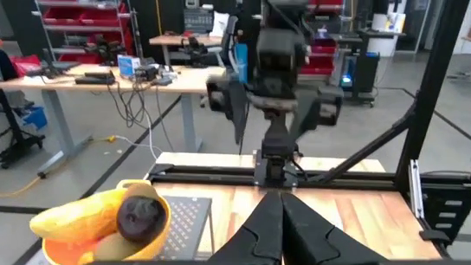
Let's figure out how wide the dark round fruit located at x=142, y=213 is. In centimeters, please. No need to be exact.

Maybe 6 cm.

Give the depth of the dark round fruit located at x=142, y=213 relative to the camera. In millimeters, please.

That's 329 mm.

